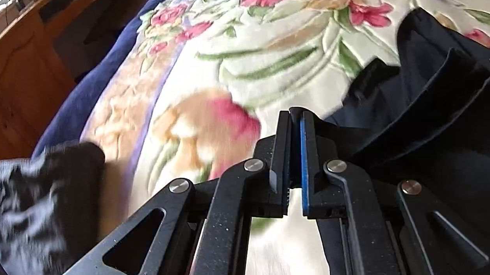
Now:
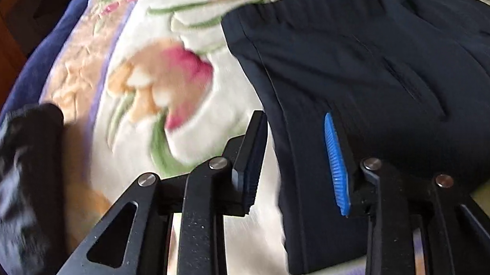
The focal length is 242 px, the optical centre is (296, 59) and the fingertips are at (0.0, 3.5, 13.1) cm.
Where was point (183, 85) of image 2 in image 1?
[228, 141]
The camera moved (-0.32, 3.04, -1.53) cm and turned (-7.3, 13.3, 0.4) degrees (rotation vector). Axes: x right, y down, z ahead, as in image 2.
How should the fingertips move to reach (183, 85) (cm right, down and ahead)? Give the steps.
Same point in image 1: (228, 141)
Lens distortion: too large to triangulate
Depth: about 24.6 cm
Right of the camera: about -12.6 cm
Down from the camera: about 2.9 cm
Offset = (right, down, depth) - fingertips = (-12.6, 2.9, 24.6) - (0.0, 3.5, 13.1) = (-12.6, -0.6, 11.5) cm
Between the fingers? no
